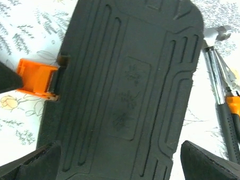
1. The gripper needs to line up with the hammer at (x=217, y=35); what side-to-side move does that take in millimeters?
Right by 136 mm.
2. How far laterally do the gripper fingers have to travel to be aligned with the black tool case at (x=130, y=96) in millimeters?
Right by 9 mm.
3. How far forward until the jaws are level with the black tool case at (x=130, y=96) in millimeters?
Roughly 66 mm.
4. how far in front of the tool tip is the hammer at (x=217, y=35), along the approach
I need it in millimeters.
Roughly 198 mm.
